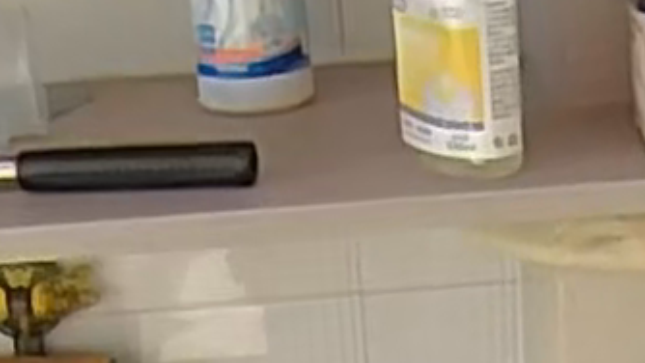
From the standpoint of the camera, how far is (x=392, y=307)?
1.024 metres

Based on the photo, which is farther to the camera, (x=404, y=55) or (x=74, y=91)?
(x=74, y=91)

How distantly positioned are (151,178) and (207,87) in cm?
15.0

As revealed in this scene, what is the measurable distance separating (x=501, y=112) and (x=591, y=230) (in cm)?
13.7

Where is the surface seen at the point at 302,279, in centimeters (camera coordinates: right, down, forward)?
(-1.4, 7.1, 102.7)

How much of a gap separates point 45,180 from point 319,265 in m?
0.354

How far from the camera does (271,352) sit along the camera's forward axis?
1041 millimetres

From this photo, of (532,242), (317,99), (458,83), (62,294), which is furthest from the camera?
(62,294)

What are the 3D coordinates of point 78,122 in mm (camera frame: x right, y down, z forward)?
(-145, -35, 859)

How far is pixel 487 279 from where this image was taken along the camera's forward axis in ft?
3.272

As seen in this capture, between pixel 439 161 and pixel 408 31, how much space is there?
2.60 inches

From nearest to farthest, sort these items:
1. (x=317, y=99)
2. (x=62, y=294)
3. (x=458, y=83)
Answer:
(x=458, y=83)
(x=317, y=99)
(x=62, y=294)

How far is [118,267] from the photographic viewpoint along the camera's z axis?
104.3cm

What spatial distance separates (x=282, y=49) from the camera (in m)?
0.830

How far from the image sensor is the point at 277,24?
0.824 m

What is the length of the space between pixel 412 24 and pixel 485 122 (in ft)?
0.221

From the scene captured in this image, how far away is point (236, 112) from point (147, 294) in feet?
0.823

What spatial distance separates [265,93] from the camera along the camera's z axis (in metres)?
0.832

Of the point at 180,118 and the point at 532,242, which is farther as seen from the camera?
the point at 180,118

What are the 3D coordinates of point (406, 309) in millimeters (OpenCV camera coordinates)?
(61, 93, 1021)

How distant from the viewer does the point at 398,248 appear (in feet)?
3.310

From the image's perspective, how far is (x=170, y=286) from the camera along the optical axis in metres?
1.035
